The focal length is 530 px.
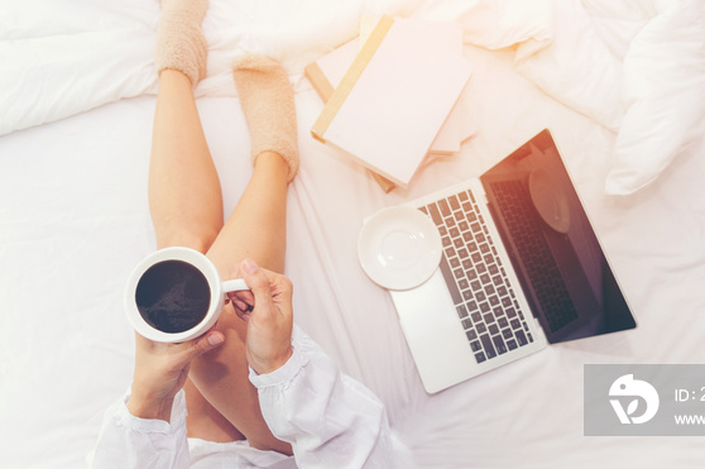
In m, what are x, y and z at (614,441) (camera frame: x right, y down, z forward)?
(0.41, 0.32, 0.82)

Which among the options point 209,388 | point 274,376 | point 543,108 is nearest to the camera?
point 274,376

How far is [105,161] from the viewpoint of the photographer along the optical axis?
98 cm

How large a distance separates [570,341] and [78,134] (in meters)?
0.93

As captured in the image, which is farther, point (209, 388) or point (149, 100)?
point (149, 100)

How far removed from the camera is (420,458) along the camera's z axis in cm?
88

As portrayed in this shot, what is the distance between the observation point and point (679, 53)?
82cm

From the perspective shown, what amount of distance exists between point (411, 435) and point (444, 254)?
0.31 meters

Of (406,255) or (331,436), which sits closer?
(331,436)

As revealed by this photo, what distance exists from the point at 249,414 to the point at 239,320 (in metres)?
0.14

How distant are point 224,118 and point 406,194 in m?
0.38

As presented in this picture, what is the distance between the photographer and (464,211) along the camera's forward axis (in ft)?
3.08

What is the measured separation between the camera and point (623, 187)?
83 centimetres

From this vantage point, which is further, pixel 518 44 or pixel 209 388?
pixel 518 44

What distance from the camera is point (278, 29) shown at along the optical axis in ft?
3.29

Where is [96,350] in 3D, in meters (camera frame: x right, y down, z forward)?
(-0.41, 0.19, 0.90)

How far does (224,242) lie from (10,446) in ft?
1.47

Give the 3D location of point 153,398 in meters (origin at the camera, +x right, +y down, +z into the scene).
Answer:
(-0.24, 0.20, 0.66)

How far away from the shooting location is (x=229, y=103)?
1048mm

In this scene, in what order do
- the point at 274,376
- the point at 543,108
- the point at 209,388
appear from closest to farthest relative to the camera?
the point at 274,376
the point at 209,388
the point at 543,108

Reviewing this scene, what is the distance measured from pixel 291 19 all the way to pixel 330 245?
0.45m

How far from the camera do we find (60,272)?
0.93 meters

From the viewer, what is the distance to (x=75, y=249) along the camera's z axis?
36.8 inches
